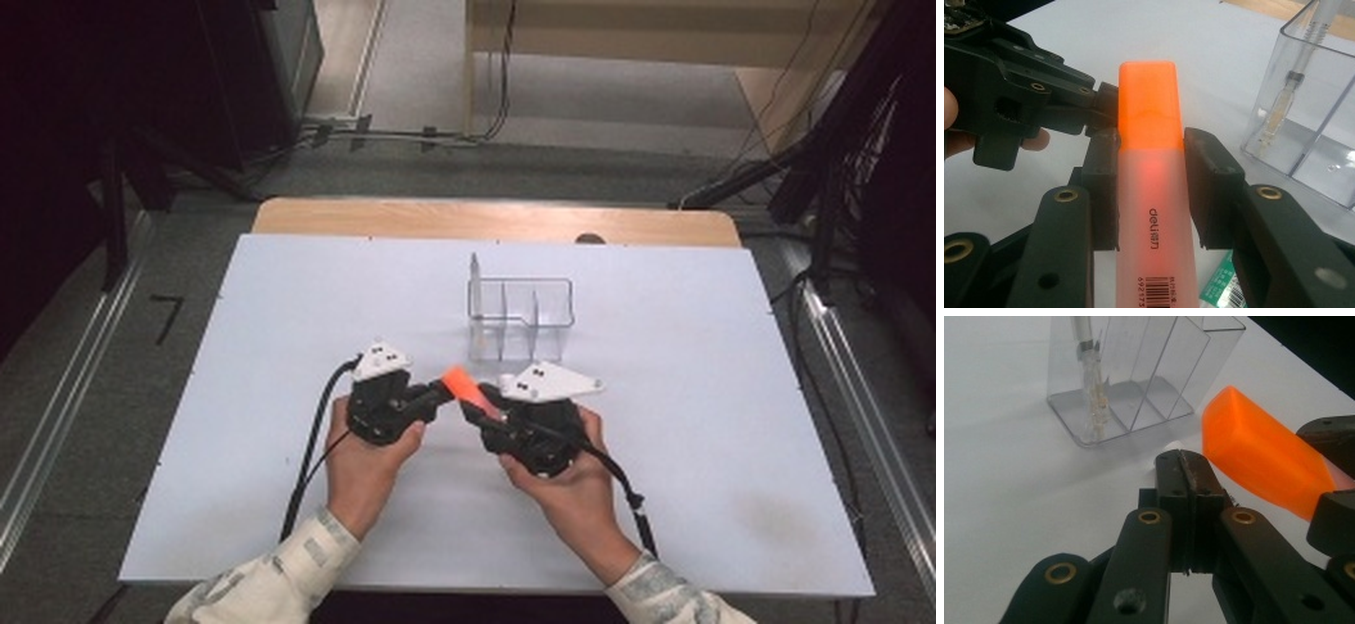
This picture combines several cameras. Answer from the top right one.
The orange cap near (1149, 96) sits 104 mm from the camera.
The orange highlighter near (1151, 193) sits 92 mm from the camera.
Pixel (1116, 131) sits 101 mm from the camera.
Pixel (1103, 141) sits 93 mm from the camera.
Pixel (1332, 53) sits 142 mm from the camera.
Pixel (1102, 240) sits 79 mm from the camera.
Taking pixel (1232, 68) as the reference, pixel (1250, 31) is farther away by 47 mm.
In camera coordinates, pixel (1249, 27) has a depth of 356 mm.
